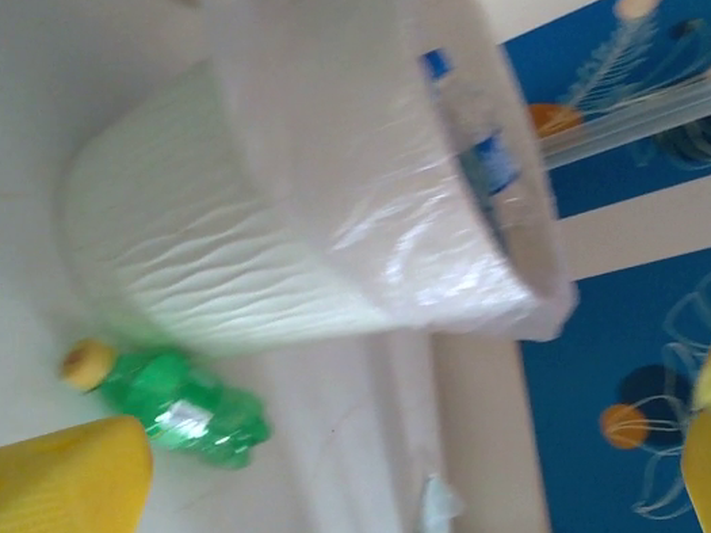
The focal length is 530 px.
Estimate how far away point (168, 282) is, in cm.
33.9
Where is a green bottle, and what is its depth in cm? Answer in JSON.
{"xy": [186, 411], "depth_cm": 36.1}
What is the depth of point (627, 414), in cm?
75.7
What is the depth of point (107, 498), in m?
0.083
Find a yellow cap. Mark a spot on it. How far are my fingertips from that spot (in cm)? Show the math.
Where the fingertips would meet: pixel (414, 443), depth: about 9.4 cm
Yellow cap: pixel (90, 360), depth: about 32.8 cm
Forward = object depth - fingertip depth = 32.8 - 9.4 = 23.4 cm
Right of the fingertips: about -19.8 cm
Down from the fingertips: about 3.7 cm
Total distance = sqrt(forward^2 + right^2 + down^2) = sqrt(23.4^2 + (-19.8)^2 + 3.7^2) = 30.9 cm
